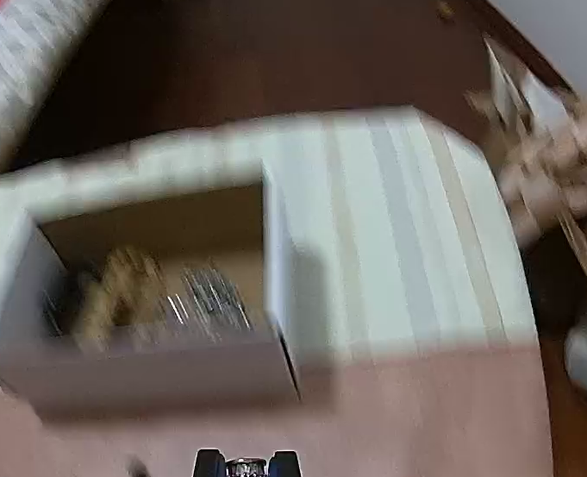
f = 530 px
Taking depth into account, what's the distance between pixel x=17, y=415 and pixel x=265, y=235 in centimetres? Round it. Leave out the unit.
Answer: 21
How far is pixel x=292, y=14 from where the picture was taken in centimetres? Round it. Leave out the unit.
Answer: 175
Which has the lower depth value, pixel x=526, y=55 or pixel x=265, y=235?
Answer: pixel x=265, y=235
Distance of pixel x=483, y=122 from the lens in centimetres? Round it. Leave out the unit.
Answer: 120
